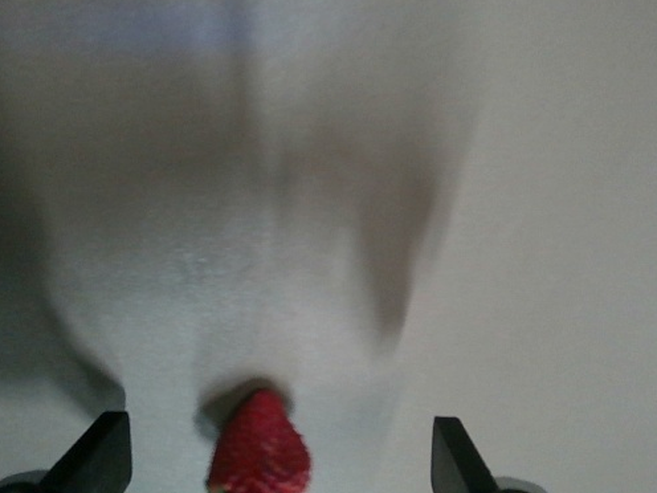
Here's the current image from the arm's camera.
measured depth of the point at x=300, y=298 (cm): 14.4
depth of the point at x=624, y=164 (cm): 15.4
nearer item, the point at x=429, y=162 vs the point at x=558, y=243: point at x=429, y=162
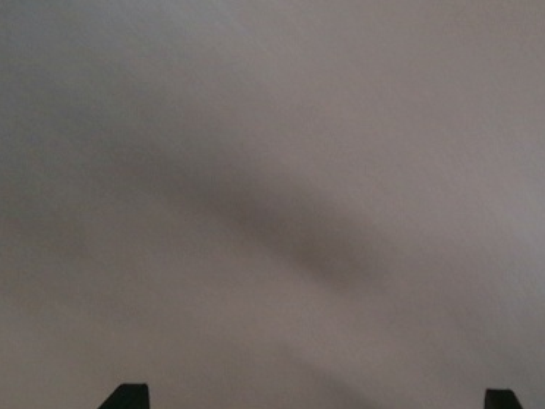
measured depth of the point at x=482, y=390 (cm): 24.0
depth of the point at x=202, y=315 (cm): 25.2
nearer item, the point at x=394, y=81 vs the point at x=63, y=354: point at x=394, y=81
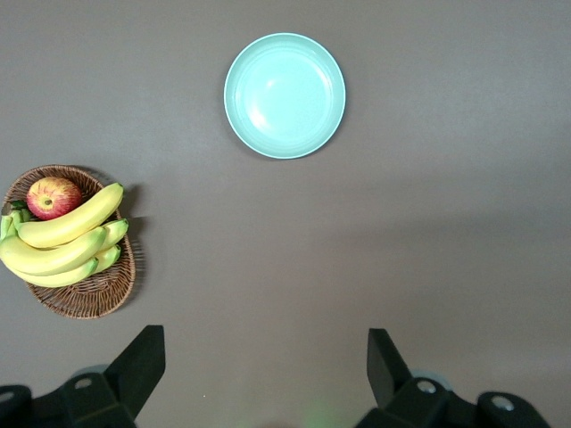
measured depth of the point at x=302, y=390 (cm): 68.5
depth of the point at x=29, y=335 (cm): 66.1
